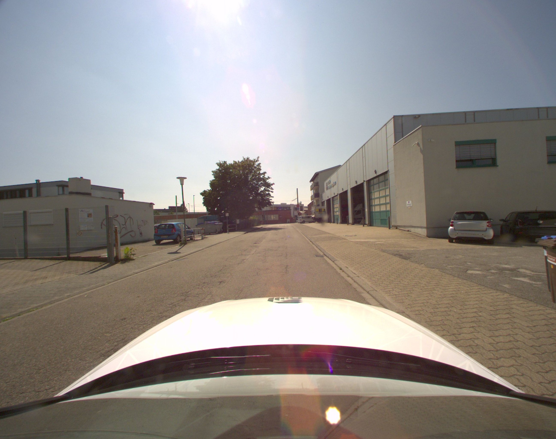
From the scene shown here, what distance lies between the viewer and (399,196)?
15482 mm

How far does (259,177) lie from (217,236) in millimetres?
22462

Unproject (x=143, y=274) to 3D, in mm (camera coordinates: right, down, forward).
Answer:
(-4257, 1723, 6405)

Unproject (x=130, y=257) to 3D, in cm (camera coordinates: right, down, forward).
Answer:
(-659, 171, 908)

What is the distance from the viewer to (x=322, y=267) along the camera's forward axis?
6.57 m

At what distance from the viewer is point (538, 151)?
1253 centimetres

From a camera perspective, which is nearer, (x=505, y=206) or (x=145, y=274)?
(x=145, y=274)

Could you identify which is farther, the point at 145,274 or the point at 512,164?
the point at 512,164

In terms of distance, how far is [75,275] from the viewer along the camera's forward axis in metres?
6.69

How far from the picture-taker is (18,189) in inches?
1725

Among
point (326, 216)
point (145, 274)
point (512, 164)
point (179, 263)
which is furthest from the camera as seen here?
point (326, 216)

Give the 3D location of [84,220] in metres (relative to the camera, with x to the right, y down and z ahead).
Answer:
(-12.61, 0.12, 13.27)

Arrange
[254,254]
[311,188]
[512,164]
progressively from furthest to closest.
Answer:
[311,188] → [512,164] → [254,254]

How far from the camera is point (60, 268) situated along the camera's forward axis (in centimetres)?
753

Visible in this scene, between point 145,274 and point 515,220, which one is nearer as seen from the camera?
point 145,274

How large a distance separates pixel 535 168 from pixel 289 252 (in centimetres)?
1588

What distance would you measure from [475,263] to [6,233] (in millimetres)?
25091

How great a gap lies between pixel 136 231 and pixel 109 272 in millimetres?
11718

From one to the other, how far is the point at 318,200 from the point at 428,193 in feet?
130

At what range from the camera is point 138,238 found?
1710cm

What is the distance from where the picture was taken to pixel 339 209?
3293 centimetres

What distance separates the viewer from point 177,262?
8439 millimetres

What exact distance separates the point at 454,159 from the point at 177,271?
15852 millimetres
